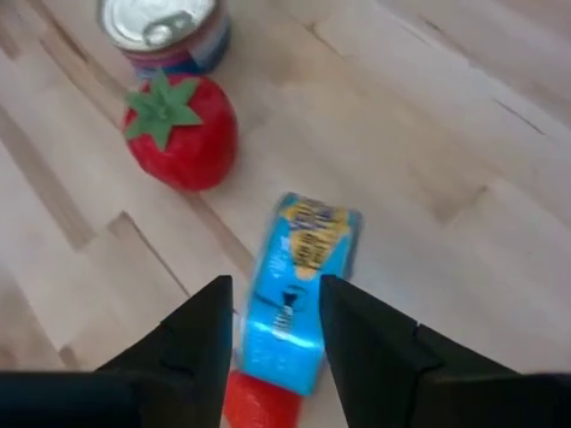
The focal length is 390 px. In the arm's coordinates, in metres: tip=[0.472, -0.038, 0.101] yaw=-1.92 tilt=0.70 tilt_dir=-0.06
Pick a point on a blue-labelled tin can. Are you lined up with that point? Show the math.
Blue-labelled tin can: at (294, 289)
Where the gripper would land if lowered vertically: (292, 301)
Gap right in the image ≈ 0.002 m
Gap up in the image ≈ 0.004 m
Image right, in the arm's axes = (cos(yaw), sin(yaw)) = (cos(-1.92), sin(-1.92)) = (-0.342, -0.940)
Image up, in the arm's axes = (-sin(yaw), cos(yaw)) = (0.940, -0.342)
Move = gap right × image right + gap up × image up = 0.002 × (-0.342, -0.940) + 0.004 × (0.940, -0.342) = (0.003, -0.003) m
Target = tip + move = (0.472, -0.038) + (0.003, -0.003) = (0.475, -0.041) m
Length of the move = √(0.003² + (-0.003)²) = 0.004 m
Lined up (within 0.02 m)? 0.004 < 0.02, so yes
